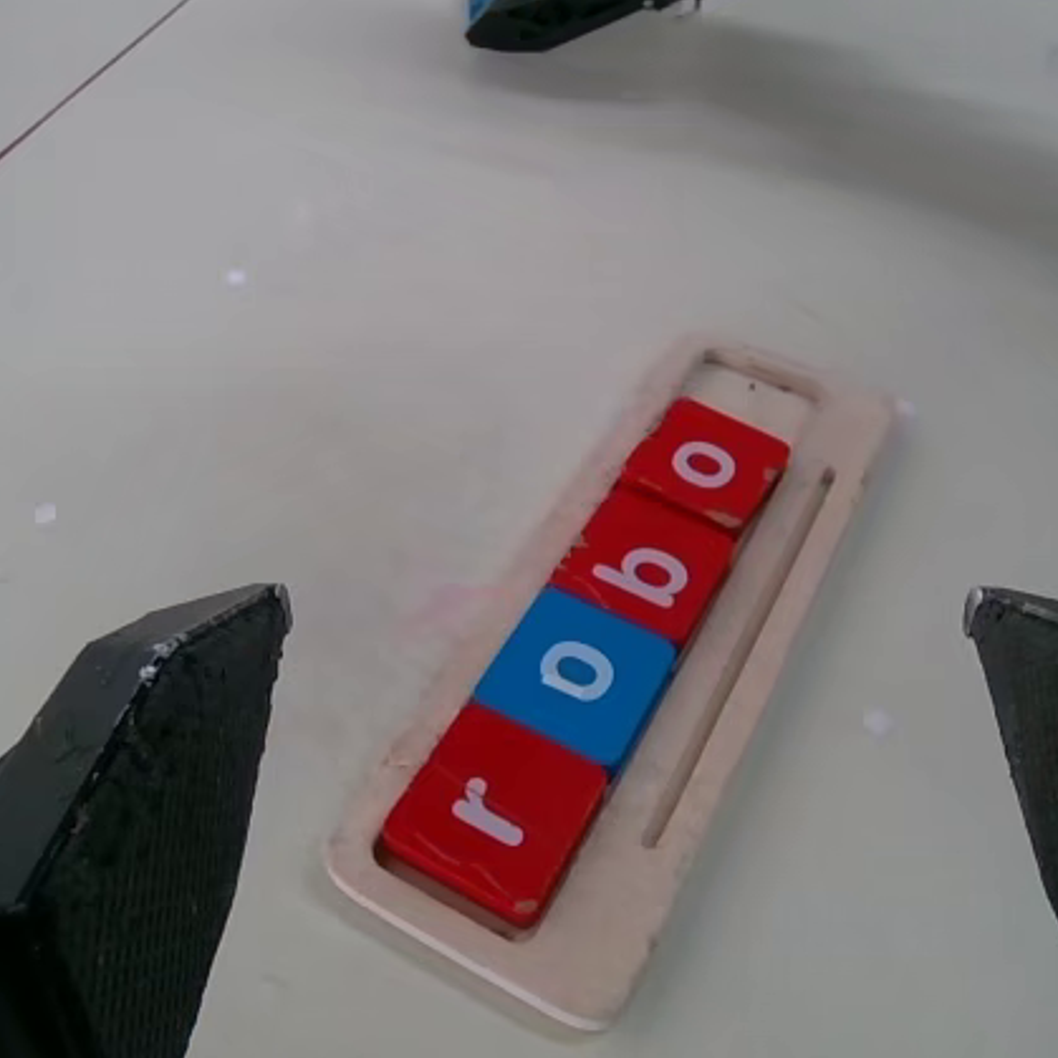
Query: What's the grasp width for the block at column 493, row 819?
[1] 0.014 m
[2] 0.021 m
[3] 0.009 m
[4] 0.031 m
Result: 4
